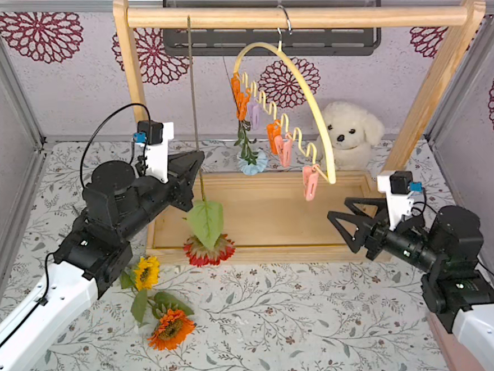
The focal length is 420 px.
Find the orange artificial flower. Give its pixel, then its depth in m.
(174, 326), 0.842 m
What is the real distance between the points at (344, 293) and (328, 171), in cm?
45.0
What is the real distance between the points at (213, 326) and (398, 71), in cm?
81.1
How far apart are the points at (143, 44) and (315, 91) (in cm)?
48.6
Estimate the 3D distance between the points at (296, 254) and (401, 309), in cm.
25.3
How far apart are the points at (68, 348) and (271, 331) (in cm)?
42.2
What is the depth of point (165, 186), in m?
0.64
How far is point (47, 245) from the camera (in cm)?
101.8
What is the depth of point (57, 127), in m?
1.24
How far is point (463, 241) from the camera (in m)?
0.57
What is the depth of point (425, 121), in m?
0.76
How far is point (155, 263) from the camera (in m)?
0.94
